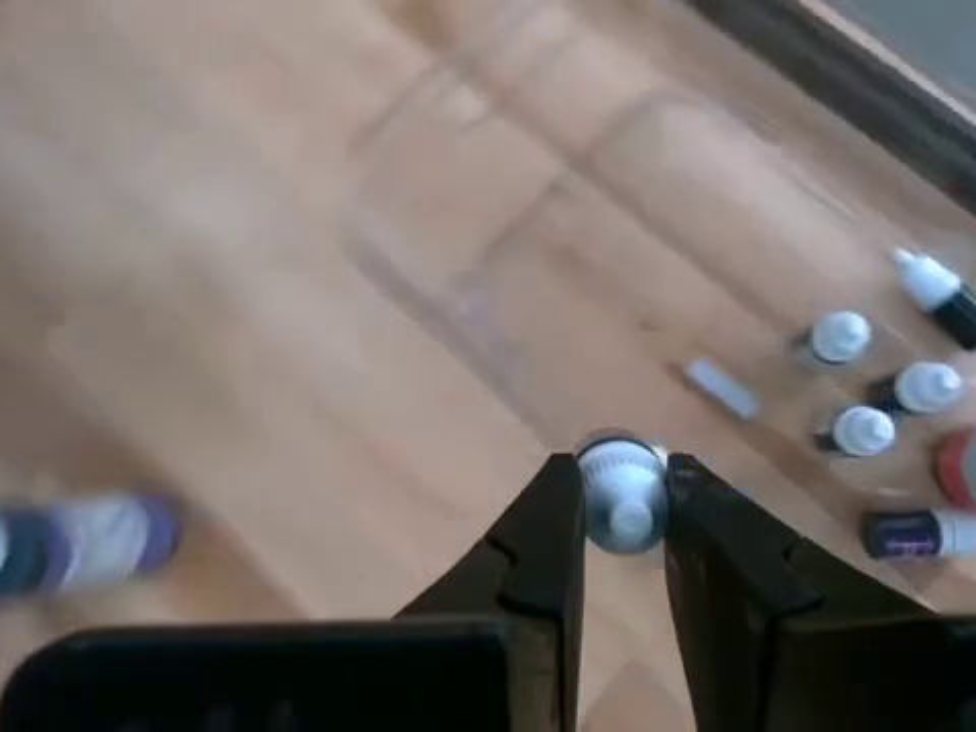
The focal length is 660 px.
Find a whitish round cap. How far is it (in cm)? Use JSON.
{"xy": [840, 334], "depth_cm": 24.0}
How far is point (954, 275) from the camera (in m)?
0.265
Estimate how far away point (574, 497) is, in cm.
8.7
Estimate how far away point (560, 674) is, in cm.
6.3
